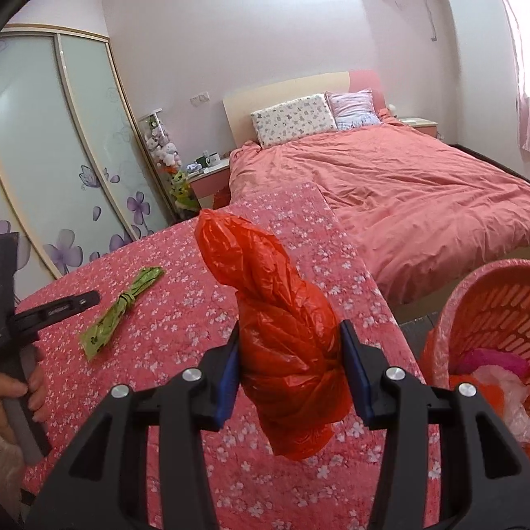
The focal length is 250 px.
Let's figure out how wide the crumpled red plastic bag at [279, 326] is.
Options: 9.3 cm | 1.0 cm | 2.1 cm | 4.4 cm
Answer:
4.4 cm
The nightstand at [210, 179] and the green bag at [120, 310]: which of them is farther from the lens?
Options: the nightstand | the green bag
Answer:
the nightstand
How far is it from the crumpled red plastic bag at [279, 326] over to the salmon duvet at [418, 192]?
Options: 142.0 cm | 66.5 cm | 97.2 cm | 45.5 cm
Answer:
97.2 cm
